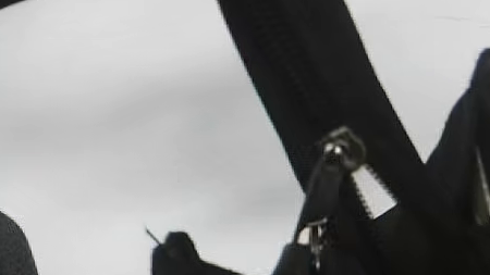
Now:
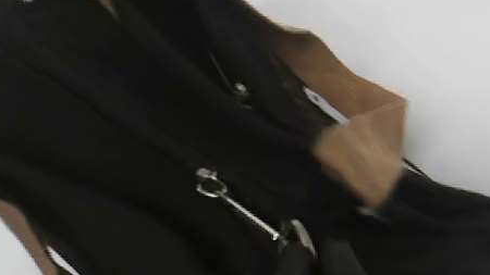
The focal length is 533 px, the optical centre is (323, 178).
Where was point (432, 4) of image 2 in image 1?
out of view
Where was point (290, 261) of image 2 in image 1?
on the gripper
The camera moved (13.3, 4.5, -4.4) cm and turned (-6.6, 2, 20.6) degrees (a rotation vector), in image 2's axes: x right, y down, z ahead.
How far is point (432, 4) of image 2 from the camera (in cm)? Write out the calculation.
In image 1: out of view, so can't triangulate
Estimated depth ≈ 35.7 cm
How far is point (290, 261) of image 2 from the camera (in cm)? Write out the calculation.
In image 1: it moves with the camera, so can't triangulate
Estimated depth ≈ 10.7 cm
